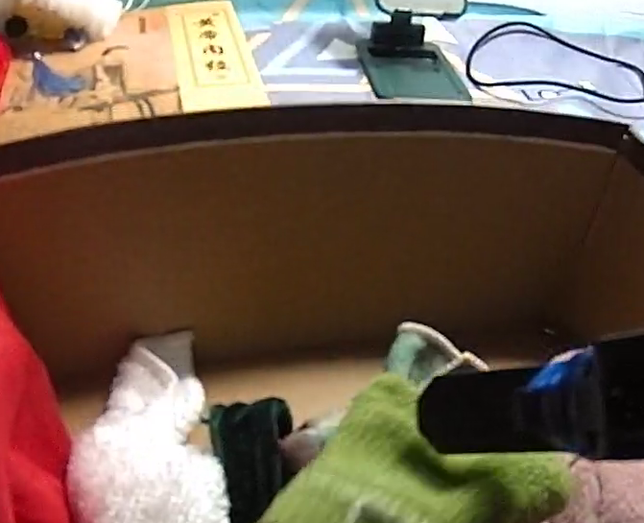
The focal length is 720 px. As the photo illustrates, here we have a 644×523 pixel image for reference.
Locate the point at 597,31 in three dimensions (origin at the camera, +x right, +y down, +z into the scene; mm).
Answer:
(263, -236, 643)

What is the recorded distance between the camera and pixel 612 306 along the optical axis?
300 mm

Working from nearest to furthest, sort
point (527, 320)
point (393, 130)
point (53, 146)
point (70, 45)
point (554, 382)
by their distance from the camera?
1. point (554, 382)
2. point (53, 146)
3. point (393, 130)
4. point (527, 320)
5. point (70, 45)

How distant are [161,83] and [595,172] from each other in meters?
0.302

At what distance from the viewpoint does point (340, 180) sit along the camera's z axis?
276 millimetres

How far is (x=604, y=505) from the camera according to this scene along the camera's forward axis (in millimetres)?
184

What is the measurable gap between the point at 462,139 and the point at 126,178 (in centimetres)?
12.8

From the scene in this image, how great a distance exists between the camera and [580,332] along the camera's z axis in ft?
1.074

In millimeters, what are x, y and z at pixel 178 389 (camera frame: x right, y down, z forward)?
(-55, 47, 265)

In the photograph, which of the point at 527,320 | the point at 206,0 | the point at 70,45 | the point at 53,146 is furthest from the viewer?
the point at 206,0

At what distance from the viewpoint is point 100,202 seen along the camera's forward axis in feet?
0.820

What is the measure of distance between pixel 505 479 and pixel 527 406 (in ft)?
0.088

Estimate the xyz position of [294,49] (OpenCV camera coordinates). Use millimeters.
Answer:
(-23, -171, 559)

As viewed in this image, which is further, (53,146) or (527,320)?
(527,320)

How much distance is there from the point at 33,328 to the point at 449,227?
0.175 metres

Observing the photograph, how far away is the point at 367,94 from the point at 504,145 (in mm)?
238

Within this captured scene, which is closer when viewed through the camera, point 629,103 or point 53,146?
point 53,146

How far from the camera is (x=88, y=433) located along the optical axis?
0.219m

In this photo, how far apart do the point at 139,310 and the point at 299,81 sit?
0.284 meters

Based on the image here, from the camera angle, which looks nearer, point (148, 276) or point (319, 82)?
point (148, 276)

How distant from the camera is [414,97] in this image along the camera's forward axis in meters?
0.501

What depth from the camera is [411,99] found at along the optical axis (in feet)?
1.641

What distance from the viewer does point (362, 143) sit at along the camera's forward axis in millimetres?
270
